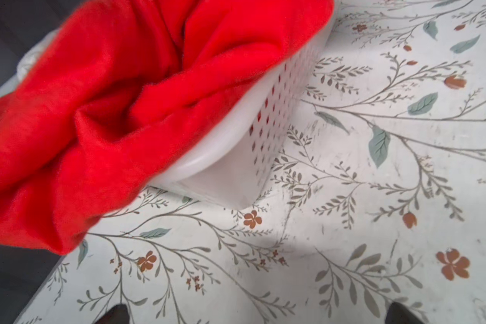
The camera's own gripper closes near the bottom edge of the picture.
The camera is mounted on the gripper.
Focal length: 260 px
With respect to the fingers, the white basket at pixel (270, 128) is located on the right.
